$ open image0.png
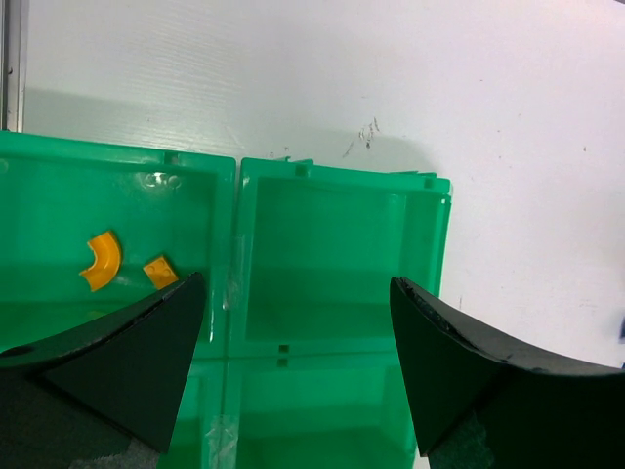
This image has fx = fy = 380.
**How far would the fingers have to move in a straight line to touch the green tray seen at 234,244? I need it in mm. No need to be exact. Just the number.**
82

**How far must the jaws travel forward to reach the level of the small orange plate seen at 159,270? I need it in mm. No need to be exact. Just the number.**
74

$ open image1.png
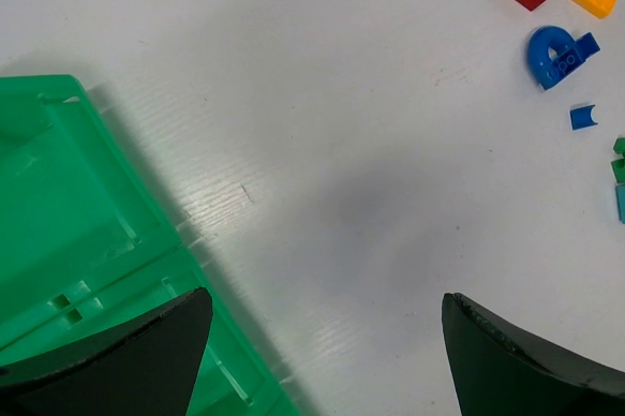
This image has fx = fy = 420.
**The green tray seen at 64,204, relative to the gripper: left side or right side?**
left

